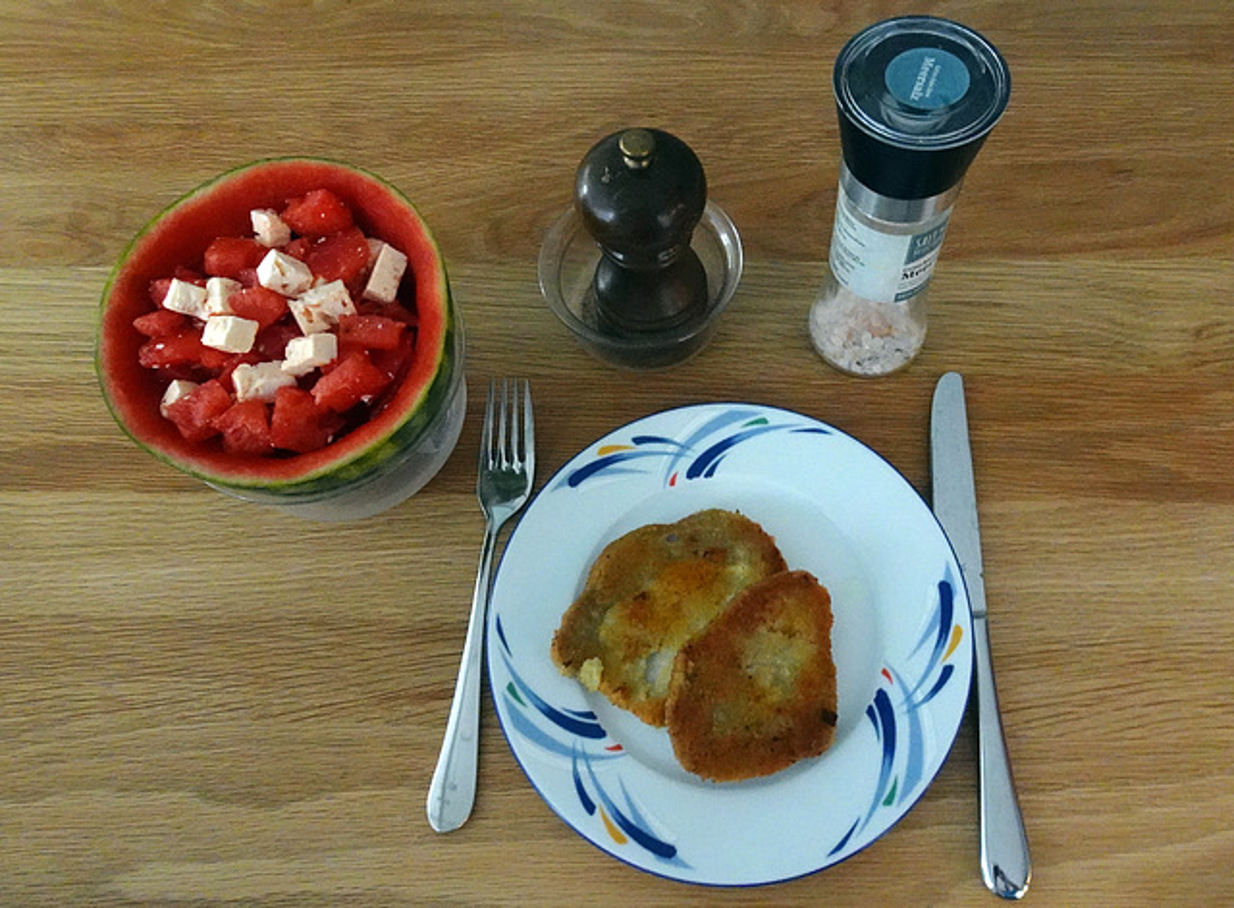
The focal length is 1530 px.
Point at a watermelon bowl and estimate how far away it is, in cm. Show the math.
Pixel: (292, 344)
Edge pixels: (130, 247), (457, 440)
Size in pixels = sqrt((457 - 130)^2 + (440 - 247)^2) = 380 px
True size ≈ 15.3 cm
Depth = focal length * true size / size in pixels = 1530 * 15.3 / 380 = 61.6 cm
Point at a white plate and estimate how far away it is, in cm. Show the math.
Pixel: (866, 644)
Edge pixels: (627, 860), (847, 436)
Size in pixels = sqrt((847 - 627)^2 + (860 - 436)^2) = 478 px
True size ≈ 19.6 cm
Depth = focal length * true size / size in pixels = 1530 * 19.6 / 478 = 62.7 cm
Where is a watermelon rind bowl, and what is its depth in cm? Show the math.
Pixel: (365, 448)
Edge pixels: (149, 224), (438, 471)
Size in pixels = sqrt((438 - 149)^2 + (471 - 224)^2) = 380 px
True size ≈ 15.4 cm
Depth = focal length * true size / size in pixels = 1530 * 15.4 / 380 = 62.0 cm
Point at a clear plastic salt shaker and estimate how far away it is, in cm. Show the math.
Pixel: (899, 182)
Edge pixels: (853, 374), (938, 20)
Size in pixels = sqrt((938 - 853)^2 + (374 - 20)^2) = 364 px
True size ≈ 13.8 cm
Depth = focal length * true size / size in pixels = 1530 * 13.8 / 364 = 58.0 cm
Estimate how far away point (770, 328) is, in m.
0.709
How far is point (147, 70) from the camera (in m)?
0.776
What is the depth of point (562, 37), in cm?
78.0
